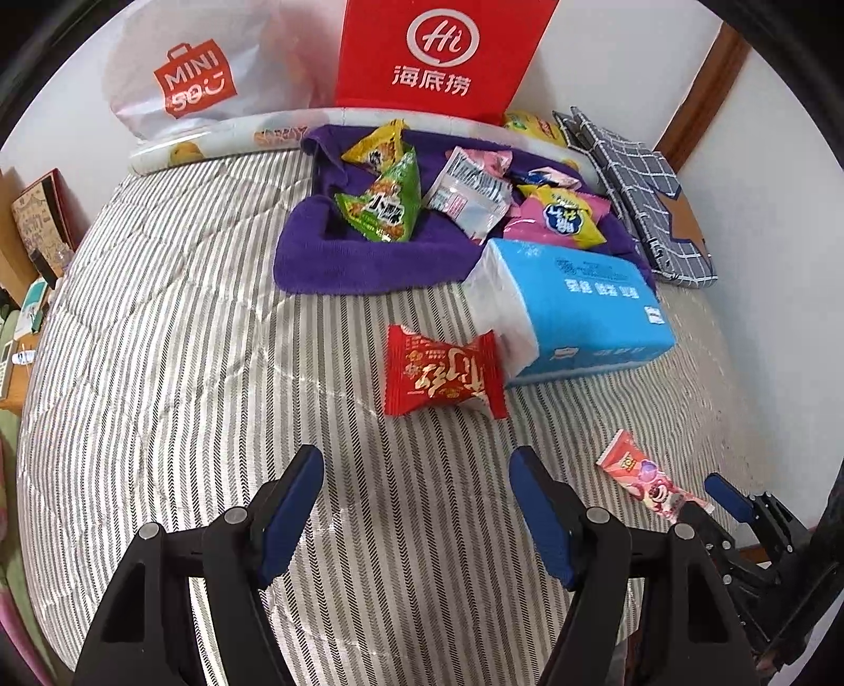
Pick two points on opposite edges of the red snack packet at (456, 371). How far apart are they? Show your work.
True size ≈ 7.1 cm
Edges: (385, 370), (503, 372)
Size in the image = √((503 - 385)² + (372 - 370)²) = 118 px
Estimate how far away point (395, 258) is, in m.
0.199
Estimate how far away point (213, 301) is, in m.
0.193
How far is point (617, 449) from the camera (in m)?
0.196
